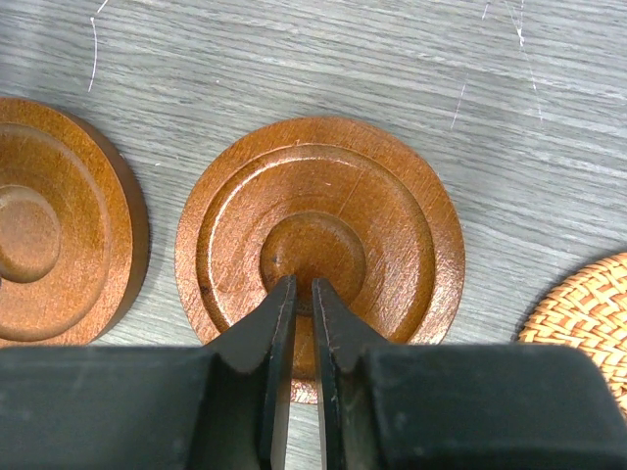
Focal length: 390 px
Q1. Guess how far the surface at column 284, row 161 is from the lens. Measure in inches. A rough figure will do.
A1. 6 inches.

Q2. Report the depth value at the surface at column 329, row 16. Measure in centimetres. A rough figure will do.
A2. 14 centimetres.

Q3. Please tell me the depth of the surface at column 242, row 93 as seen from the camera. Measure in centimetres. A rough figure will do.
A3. 15 centimetres.

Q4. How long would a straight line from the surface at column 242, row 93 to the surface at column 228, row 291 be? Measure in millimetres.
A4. 78 millimetres.

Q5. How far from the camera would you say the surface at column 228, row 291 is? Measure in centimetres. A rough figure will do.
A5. 15 centimetres.

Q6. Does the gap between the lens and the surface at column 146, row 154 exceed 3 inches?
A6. Yes.

